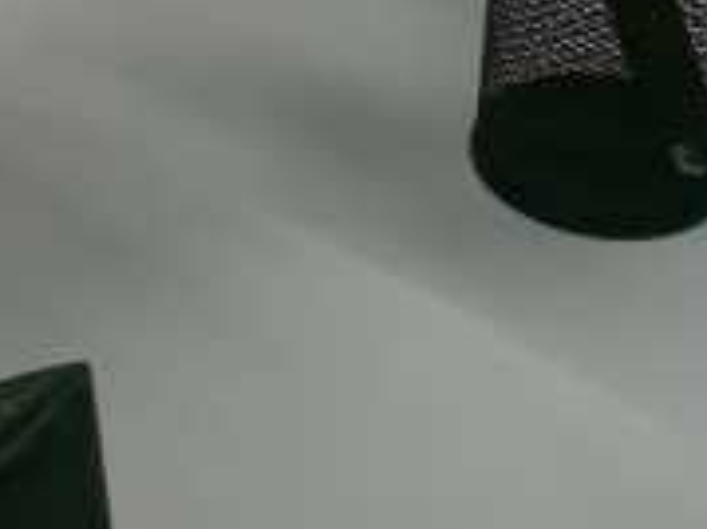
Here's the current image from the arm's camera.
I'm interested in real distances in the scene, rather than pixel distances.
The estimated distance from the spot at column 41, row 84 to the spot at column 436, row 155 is 137 millimeters.
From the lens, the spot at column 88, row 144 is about 282 millimeters away.
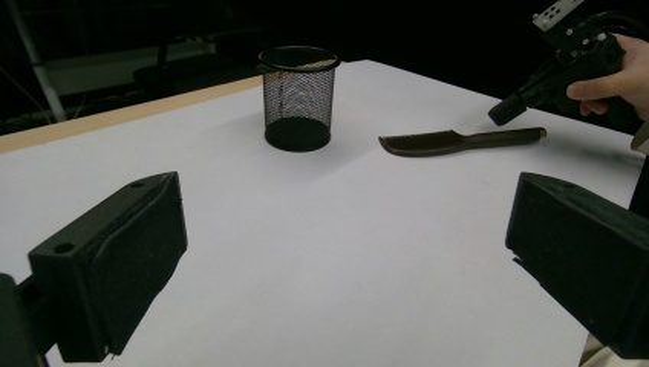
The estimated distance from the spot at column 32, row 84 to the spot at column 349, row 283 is 1772 millimeters.
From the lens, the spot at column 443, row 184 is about 356 millimeters away.
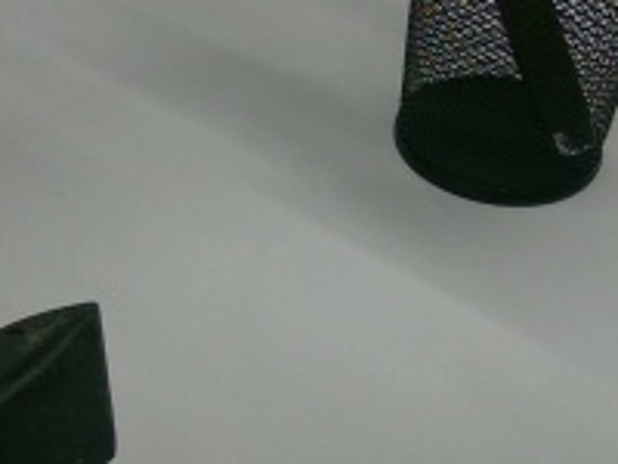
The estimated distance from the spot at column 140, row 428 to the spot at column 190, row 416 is 13 millimeters.
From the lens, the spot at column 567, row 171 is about 241 millimeters away.
